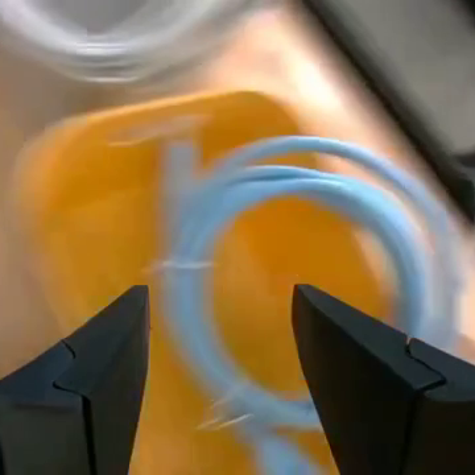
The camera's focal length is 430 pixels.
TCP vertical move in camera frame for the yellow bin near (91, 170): up
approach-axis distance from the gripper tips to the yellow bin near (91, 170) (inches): 5
